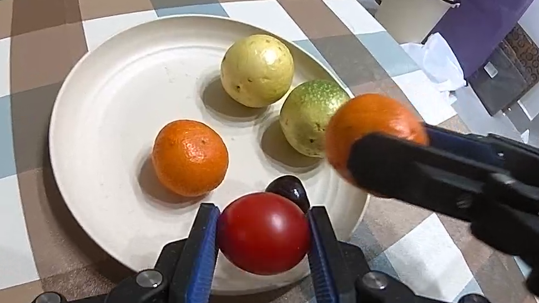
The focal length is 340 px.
1. If a function returns true when its first argument is farther from the camera, does `check(the red cherry tomato seen at <261, 230>, the green-yellow fruit seen at <258, 65>)` return true?
no
2. If the green-yellow fruit seen at <258, 65> gets picked up only if it is not closer to the camera than the red cherry tomato seen at <261, 230>, does the green-yellow fruit seen at <258, 65> get picked up?
yes
